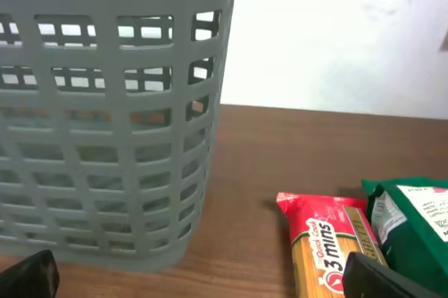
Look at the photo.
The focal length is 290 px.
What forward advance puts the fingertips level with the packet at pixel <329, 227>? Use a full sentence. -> Counting only the direction the gripper points, the packet at pixel <329, 227> is ahead of the jaw tips by 15.0 centimeters.
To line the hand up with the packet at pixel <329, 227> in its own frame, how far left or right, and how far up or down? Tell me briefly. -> Move 12.0 centimeters to the right and 9.9 centimeters down.
